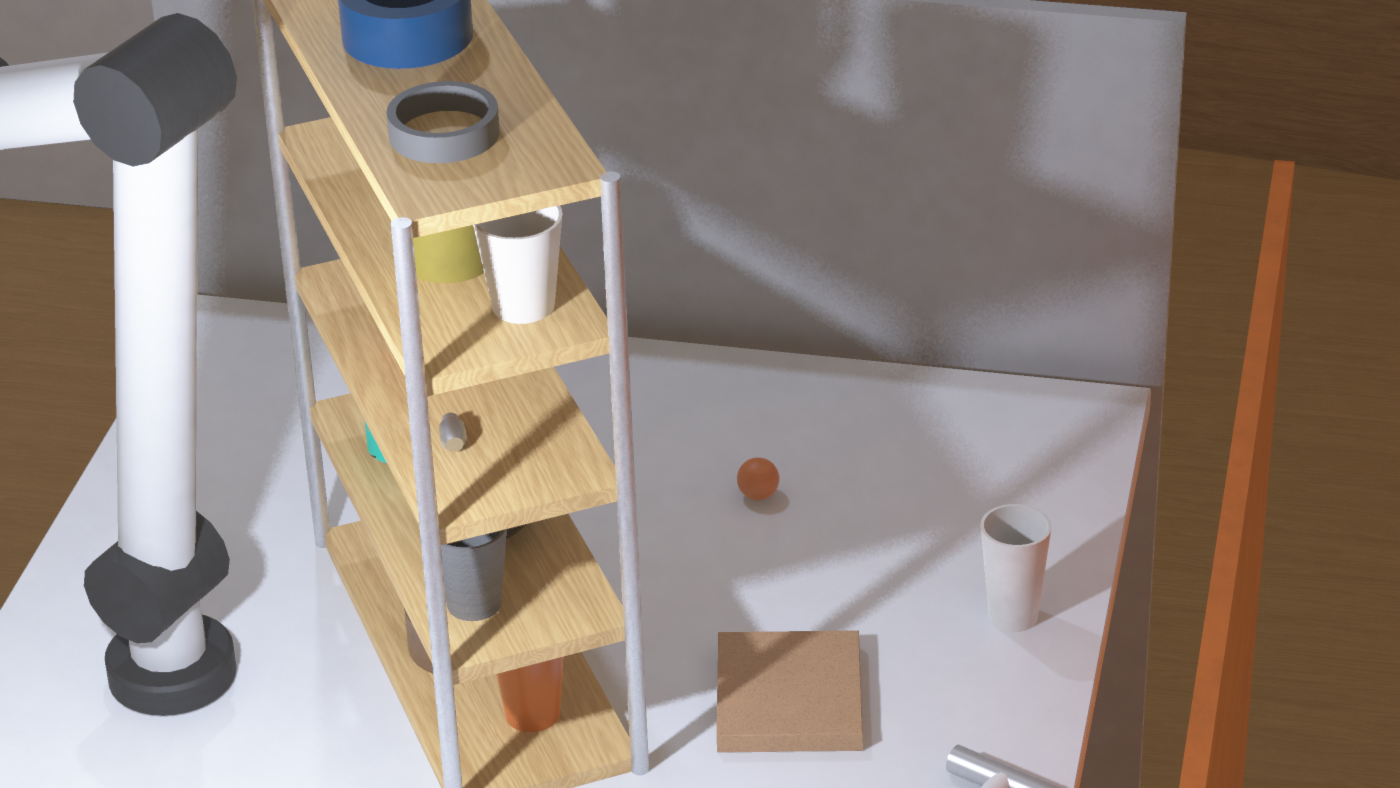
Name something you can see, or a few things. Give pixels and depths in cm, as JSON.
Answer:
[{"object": "plug", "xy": [452, 432], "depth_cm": 297.4}]

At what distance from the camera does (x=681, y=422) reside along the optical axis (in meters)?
3.568

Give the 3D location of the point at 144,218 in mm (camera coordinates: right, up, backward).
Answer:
(-464, 147, -2880)

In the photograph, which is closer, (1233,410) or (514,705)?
(514,705)

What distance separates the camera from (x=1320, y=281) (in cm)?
537.9

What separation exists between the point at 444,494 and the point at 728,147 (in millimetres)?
759

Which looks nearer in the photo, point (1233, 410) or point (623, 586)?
point (623, 586)

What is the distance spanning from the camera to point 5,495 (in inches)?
197.51

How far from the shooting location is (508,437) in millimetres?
3002

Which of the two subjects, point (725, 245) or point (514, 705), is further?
point (725, 245)

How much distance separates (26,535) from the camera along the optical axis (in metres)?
4.936

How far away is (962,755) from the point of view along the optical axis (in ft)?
10.144

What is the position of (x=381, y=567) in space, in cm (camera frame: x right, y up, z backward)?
(-31.0, -16.9, -335.6)

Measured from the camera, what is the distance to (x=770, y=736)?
313.1 centimetres

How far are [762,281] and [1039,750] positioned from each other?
2.384 feet

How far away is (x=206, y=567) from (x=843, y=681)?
0.597m

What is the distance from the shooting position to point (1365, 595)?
4.738 metres

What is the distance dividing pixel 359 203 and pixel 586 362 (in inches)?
26.29
